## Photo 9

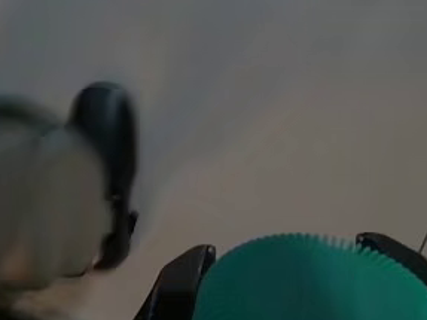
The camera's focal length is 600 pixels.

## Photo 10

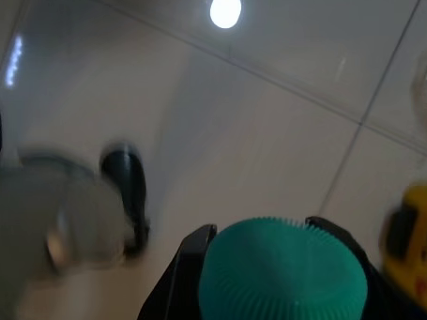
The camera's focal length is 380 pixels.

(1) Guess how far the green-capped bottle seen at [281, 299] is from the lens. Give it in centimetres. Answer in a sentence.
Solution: From the lens, the green-capped bottle seen at [281, 299] is about 6.1 cm away.
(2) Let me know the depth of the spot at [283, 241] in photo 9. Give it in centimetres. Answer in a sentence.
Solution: The z-distance from the camera to the spot at [283, 241] in photo 9 is 7.6 cm.
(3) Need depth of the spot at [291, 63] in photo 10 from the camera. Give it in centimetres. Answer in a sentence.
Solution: The distance between the camera and the spot at [291, 63] in photo 10 comes out to 61.5 cm.
